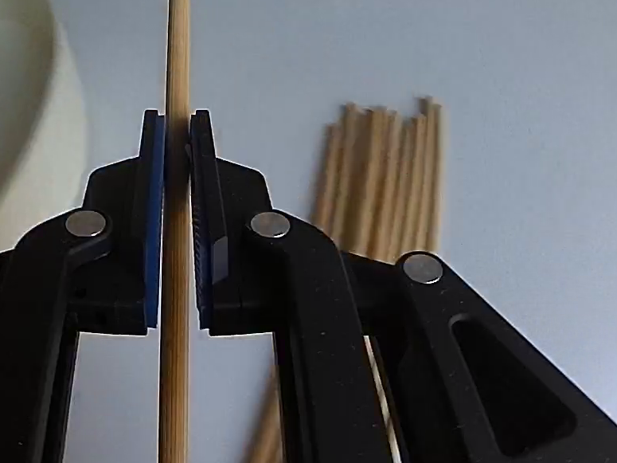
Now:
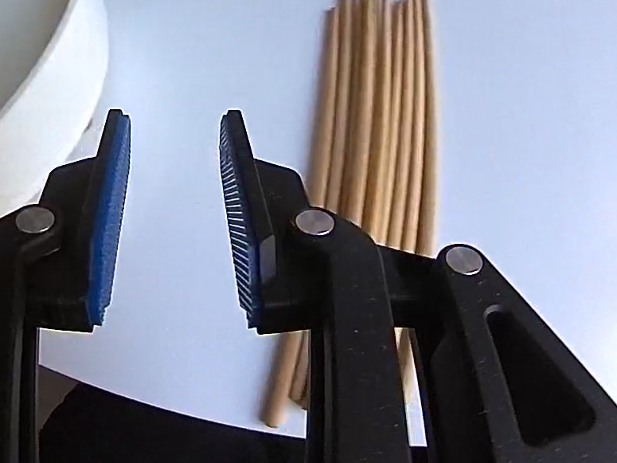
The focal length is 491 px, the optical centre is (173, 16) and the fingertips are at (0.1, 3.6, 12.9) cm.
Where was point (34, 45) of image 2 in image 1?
[7, 130]
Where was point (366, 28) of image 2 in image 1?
[369, 153]
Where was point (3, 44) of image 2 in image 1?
out of view
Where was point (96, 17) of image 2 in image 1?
[74, 100]
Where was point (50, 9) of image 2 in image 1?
[25, 90]
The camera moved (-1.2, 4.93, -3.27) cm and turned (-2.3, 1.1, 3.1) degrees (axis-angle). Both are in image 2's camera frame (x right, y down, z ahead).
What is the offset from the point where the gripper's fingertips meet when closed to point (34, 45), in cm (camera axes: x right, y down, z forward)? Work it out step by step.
Match in image 1: (7, 130)
Lens distortion: too large to triangulate
Depth by eye ≈ 32.2 cm
Right of the camera ≈ -9.4 cm
Down from the camera ≈ 1.9 cm
From the fingertips = (right, down, depth) − fingertips = (-9.4, 1.9, 32.2) − (0.1, 3.6, 12.9) = (-9.5, -1.7, 19.3) cm
Is that point where the fingertips would close? no
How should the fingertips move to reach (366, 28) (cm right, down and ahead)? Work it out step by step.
Match in image 1: (369, 153)
Lens distortion: too large to triangulate
Depth by eye ≈ 27.3 cm
Right of the camera ≈ 11.4 cm
Down from the camera ≈ 0.7 cm
From the fingertips = (right, down, depth) − fingertips = (11.4, 0.7, 27.3) − (0.1, 3.6, 12.9) = (11.3, -2.9, 14.4) cm
Is that point where the fingertips would close? no
